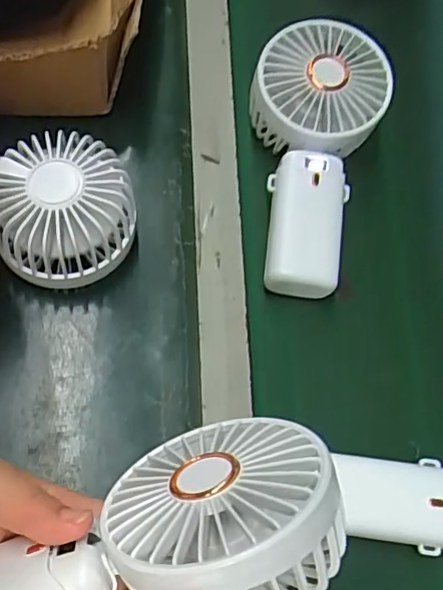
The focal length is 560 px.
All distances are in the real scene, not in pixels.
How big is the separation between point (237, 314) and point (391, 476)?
13.2cm

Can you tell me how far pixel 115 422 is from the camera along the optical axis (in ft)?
1.033

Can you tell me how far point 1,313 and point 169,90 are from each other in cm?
19.7

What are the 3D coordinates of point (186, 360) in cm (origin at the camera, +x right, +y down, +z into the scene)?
(-2.2, 4.2, 34.3)

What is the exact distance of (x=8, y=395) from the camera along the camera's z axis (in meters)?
0.311

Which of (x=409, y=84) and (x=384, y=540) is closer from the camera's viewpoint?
(x=384, y=540)

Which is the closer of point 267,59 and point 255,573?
point 255,573

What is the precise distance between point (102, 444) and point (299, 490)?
15.7 centimetres

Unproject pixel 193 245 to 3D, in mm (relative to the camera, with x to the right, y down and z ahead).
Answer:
(-20, -28, 377)

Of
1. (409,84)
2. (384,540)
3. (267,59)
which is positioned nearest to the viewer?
(384,540)

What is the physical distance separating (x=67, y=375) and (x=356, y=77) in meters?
0.269

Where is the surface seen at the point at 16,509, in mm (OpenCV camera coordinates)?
(-80, 84, 199)

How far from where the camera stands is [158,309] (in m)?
0.349

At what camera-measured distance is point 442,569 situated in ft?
1.083

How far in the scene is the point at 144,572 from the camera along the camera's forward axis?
0.548 feet

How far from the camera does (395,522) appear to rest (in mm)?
311

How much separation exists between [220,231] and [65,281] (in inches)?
4.41

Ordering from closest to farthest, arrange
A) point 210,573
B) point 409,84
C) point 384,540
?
point 210,573, point 384,540, point 409,84

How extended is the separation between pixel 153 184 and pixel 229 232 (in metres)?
0.058

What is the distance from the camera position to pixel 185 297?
361mm

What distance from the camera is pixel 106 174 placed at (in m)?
0.335

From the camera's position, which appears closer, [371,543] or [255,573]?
[255,573]

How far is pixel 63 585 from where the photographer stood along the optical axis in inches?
7.27
